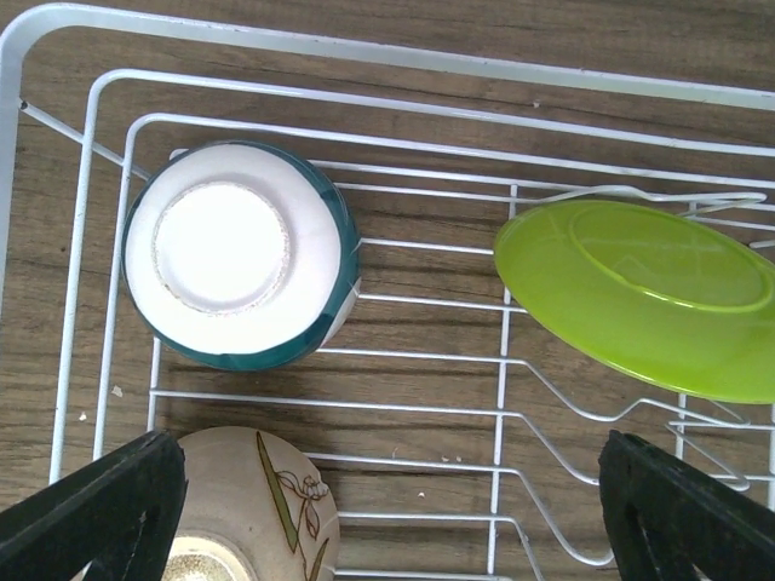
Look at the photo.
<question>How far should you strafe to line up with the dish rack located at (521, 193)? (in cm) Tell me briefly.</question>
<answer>That's 8 cm right.</answer>
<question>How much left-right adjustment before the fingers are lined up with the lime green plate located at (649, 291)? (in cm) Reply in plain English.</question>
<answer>10 cm right to line up with the lime green plate.</answer>
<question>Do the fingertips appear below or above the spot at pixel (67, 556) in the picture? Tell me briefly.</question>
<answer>In the picture, the fingertips are above the spot at pixel (67, 556).</answer>
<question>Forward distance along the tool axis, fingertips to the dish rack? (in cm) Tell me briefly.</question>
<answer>Still 22 cm.</answer>
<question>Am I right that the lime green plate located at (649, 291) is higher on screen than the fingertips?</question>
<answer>Yes.</answer>
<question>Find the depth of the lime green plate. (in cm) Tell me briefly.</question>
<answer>Looks like 18 cm.</answer>
